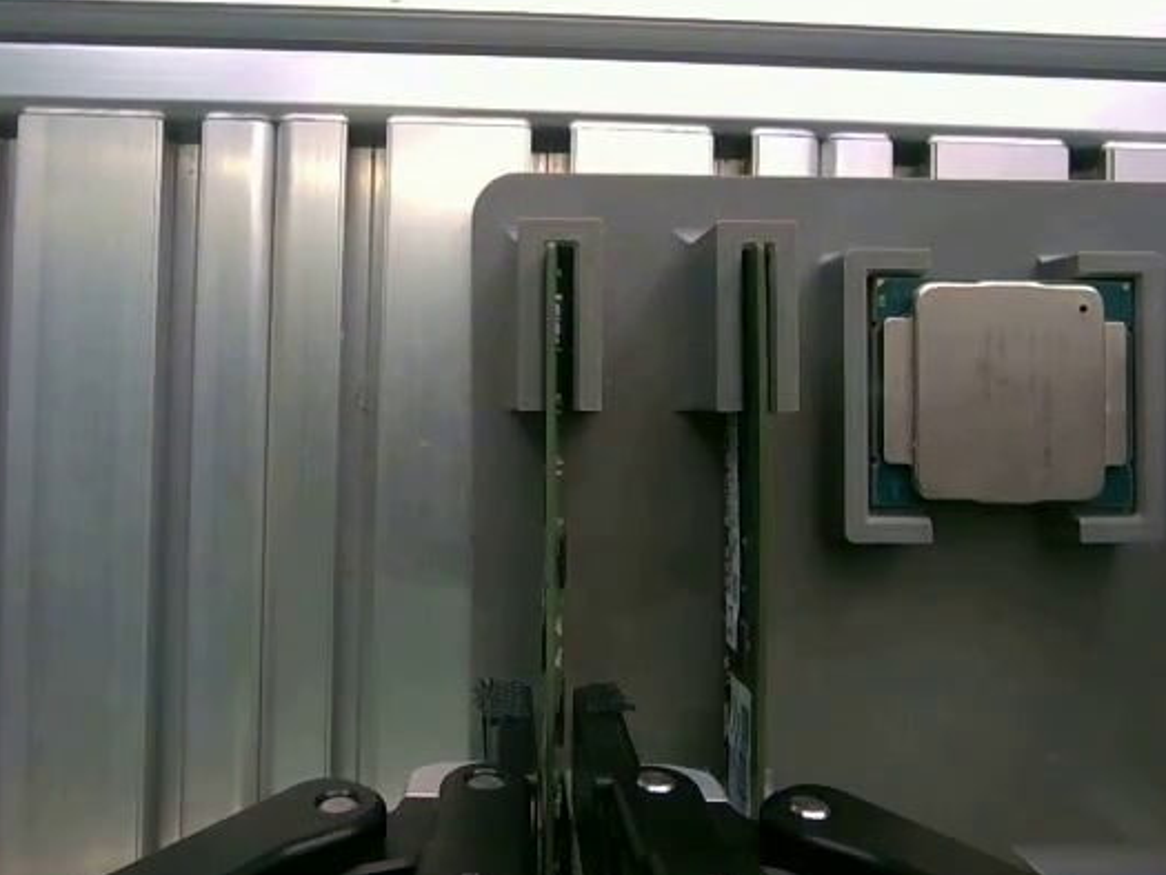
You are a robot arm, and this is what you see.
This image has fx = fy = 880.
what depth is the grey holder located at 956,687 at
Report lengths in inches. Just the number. 7.1
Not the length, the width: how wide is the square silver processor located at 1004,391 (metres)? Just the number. 0.038
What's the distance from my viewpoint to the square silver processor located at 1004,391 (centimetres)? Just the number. 16.9
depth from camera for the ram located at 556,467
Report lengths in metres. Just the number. 0.163
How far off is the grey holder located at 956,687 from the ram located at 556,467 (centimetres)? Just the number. 9.9
